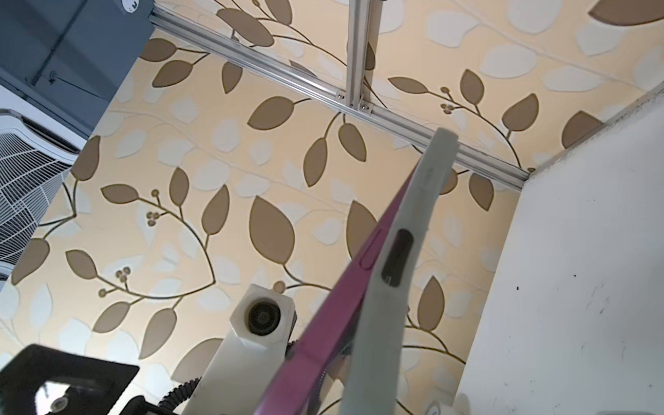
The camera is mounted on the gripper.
<question>What's the z-distance of the surface at (289, 408) from the camera in centimetres? Reply in plain English.</question>
<answer>The camera is 7.0cm from the surface at (289, 408).</answer>
<question>Between the surface at (289, 408) and the phone case near (371, 355), what's the distance in centimetres? Reply in plain English.</question>
<answer>I'd say 2.1cm.</answer>
<question>Measure the straight-line distance from the surface at (646, 332) to the surface at (402, 295). I need it in centimetres. Reply in plain English.</question>
<answer>I'd say 35.9cm.</answer>
<question>the surface at (646, 332) further from lens than the phone case near (371, 355)</question>
<answer>yep</answer>
<question>Estimate how far the surface at (653, 207) lies from the surface at (615, 212) in the physical scene. I need it in centimetres. Reply in plain English.</question>
<answer>5.6cm</answer>
<question>How distant is the surface at (173, 358) from the surface at (466, 205) in centimetres? Reply in plain English.</question>
<answer>Looks like 71.5cm.</answer>
